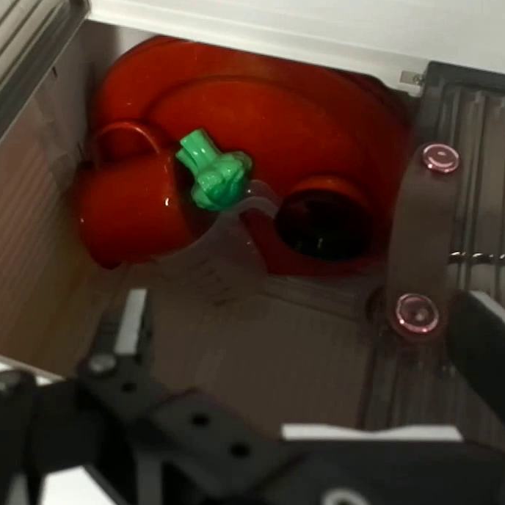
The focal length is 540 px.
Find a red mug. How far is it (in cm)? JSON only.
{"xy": [142, 219], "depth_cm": 40.1}
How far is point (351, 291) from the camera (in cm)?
46.9
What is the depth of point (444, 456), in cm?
9.2
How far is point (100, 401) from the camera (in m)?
0.106
